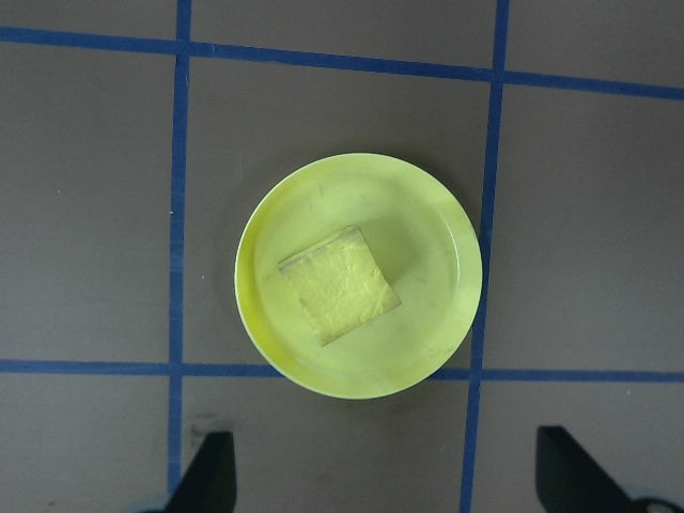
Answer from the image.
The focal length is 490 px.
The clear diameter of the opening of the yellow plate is 176 millimetres.
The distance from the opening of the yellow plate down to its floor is 15 millimetres.
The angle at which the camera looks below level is 82 degrees.
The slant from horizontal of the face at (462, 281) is 32 degrees.
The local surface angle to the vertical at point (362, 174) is 61 degrees.
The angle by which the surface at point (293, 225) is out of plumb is 86 degrees.
